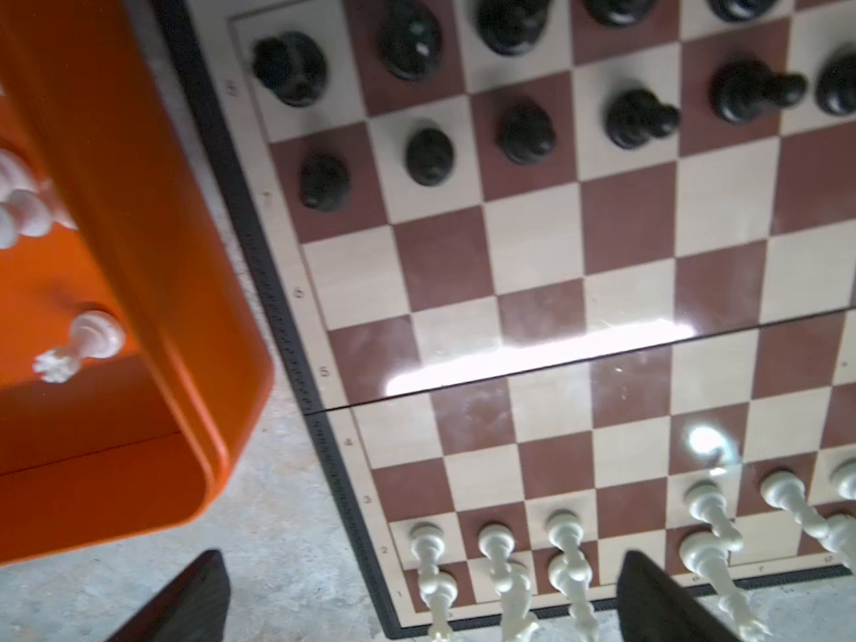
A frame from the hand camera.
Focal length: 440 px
If the wrist camera were remounted upside down, on which side of the gripper would the white pawn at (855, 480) show up in its photos, left or right?
(A) left
(B) right
(A) left

Measuring the gap starting at the gripper and ending at the white pawn, which direction would the ruler point, from the camera's view, left or right?
(A) right
(B) left
(A) right

